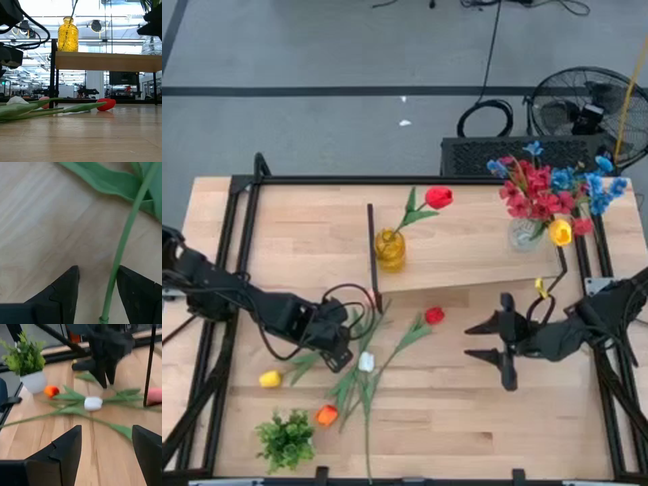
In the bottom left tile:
* **forward gap from the gripper tips along the gripper's pointing direction to the pink tulip near [155, 395]:** 23.1 cm
* **the pink tulip near [155, 395] left or right of hand:** right
